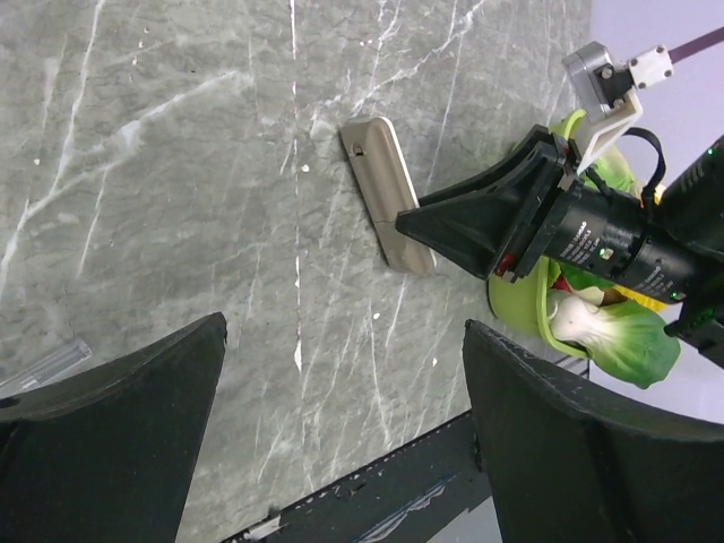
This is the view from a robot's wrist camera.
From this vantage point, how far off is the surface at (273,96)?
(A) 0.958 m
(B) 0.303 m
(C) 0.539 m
(B)
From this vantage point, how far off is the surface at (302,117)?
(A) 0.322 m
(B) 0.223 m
(A)
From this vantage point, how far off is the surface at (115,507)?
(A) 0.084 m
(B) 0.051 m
(A)
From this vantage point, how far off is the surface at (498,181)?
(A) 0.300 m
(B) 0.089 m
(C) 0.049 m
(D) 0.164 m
(A)
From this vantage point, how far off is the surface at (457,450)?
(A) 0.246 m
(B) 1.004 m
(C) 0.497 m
(C)
